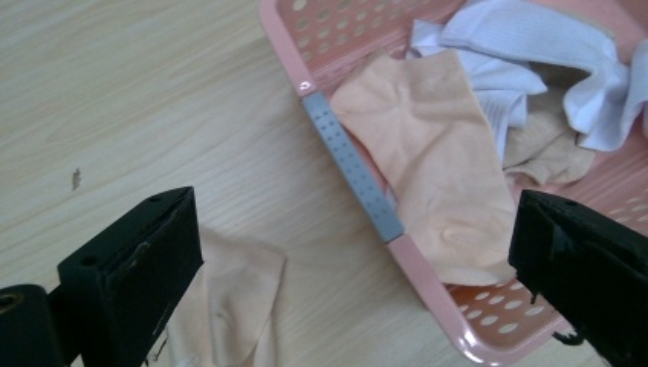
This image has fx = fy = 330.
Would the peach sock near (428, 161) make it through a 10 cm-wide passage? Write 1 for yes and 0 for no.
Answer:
1
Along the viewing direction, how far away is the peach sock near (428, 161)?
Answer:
21.8 cm.
